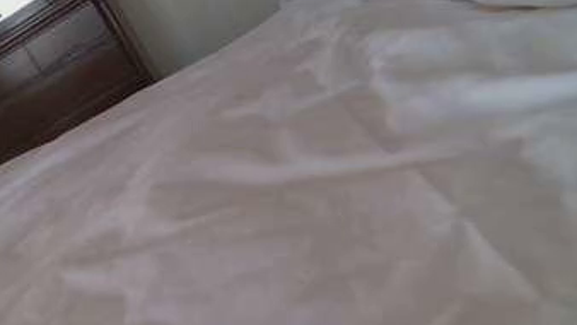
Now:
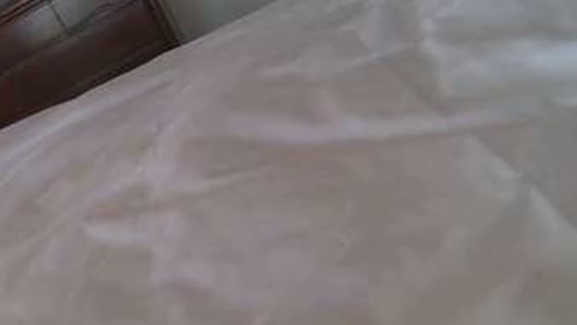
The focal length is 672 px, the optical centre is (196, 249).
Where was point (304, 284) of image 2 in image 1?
[266, 322]
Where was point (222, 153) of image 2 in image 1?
[189, 195]
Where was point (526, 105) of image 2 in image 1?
[464, 140]
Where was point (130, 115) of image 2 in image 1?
[104, 158]
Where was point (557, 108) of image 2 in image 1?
[490, 142]
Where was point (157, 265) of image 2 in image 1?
[131, 309]
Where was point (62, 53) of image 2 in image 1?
[38, 94]
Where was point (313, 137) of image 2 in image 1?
[273, 177]
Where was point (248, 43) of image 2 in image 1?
[214, 82]
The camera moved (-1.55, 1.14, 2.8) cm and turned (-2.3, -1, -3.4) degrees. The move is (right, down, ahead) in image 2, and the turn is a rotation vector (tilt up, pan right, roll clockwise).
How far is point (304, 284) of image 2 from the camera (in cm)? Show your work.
Same point in image 1: (266, 322)
Lens distortion: small
Without the rotation = (266, 322) rotated by (2.3, 1, 3.4) degrees = (274, 299)
Parallax in x = 274 - 304 = -30 px
Pixels from centre = 274 - 196 = 78 px
Depth = (focal length * move right - pixels from centre * move ahead) / parallax = (672 * (-1.55) - 78 * 2.8) / (-30) = (-1041.6 - 218.4) / (-30) = -1260 / (-30) = 42.0 cm
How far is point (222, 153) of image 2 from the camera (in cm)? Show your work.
Same point in image 1: (189, 195)
Lens distortion: small
Without the rotation = (189, 195) rotated by (2.3, 1, 3.4) degrees = (205, 168)
Parallax in x = 205 - 222 = -17 px
Pixels from centre = 205 - 196 = 9 px
Depth = (focal length * move right - pixels from centre * move ahead) / parallax = (672 * (-1.55) - 9 * 2.8) / (-17) = (-1041.6 - 25.2) / (-17) = -1066.8 / (-17) = 62.8 cm
